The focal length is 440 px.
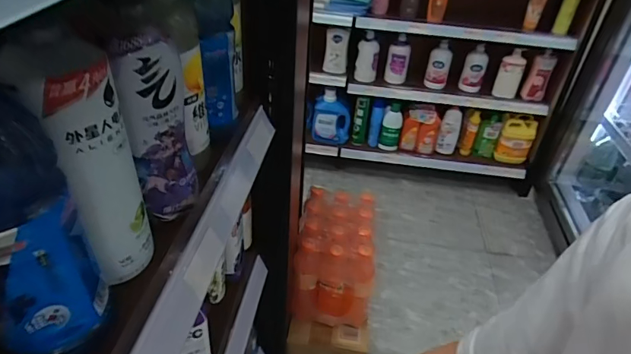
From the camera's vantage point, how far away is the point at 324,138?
2.25m

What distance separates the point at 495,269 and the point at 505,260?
0.279ft

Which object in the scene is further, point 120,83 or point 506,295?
point 506,295

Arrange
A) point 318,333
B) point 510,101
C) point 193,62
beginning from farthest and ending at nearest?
point 510,101 > point 318,333 > point 193,62

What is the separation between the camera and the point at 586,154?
6.406 feet

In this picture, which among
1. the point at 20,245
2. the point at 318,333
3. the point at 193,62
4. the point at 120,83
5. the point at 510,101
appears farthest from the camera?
the point at 510,101

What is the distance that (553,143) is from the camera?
79.97 inches

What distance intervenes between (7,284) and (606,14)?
205.8cm

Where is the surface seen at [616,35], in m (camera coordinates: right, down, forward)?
(1.114, -0.525, 1.617)

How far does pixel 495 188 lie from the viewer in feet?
7.43

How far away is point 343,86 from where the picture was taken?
6.766ft

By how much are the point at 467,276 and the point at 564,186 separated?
73.1 cm

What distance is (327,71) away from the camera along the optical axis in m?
2.06

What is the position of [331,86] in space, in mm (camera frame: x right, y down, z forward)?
(78, -423, 2068)

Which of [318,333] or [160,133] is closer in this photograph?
[160,133]

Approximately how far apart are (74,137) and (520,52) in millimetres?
1869

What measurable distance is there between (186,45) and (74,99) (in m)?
0.15

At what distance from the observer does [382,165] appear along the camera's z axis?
2.28m

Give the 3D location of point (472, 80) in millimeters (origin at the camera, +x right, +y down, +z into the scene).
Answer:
(695, -425, 1938)

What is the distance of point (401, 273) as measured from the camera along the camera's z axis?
1855 millimetres

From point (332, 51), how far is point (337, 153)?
0.54 meters

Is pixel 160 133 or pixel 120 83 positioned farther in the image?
pixel 160 133

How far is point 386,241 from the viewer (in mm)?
1972
